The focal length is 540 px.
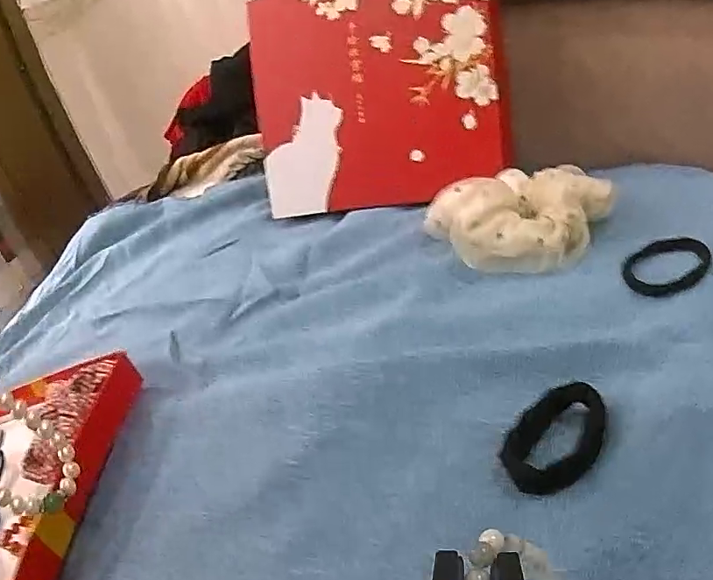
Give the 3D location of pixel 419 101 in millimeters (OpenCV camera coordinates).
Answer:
(45, -159, 429)

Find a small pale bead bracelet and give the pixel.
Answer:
(535, 568)

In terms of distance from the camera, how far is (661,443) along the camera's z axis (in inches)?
7.28

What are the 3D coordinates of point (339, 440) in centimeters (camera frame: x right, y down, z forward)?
(-0.9, 7.2, 25.4)

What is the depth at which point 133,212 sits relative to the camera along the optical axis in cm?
71.0

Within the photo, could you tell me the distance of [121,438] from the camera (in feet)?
1.101

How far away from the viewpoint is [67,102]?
1.094 m

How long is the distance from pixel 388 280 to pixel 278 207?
212 millimetres

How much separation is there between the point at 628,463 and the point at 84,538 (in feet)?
0.983

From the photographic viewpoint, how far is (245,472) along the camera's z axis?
0.856ft

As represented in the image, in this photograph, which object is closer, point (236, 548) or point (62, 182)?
point (236, 548)

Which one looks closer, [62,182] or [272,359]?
[272,359]

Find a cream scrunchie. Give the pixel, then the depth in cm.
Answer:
[522, 217], 33.5 cm

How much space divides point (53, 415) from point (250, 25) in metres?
0.384

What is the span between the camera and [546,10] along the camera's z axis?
1.410 feet

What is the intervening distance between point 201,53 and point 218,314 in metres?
0.774

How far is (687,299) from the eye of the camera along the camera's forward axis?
0.248 meters

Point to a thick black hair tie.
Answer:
(557, 441)

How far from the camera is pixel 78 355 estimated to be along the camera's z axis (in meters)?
0.489

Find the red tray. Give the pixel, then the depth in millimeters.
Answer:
[106,397], 334 millimeters

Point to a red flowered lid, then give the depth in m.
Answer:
(382, 86), 0.440 m

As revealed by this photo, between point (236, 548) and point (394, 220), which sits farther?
point (394, 220)
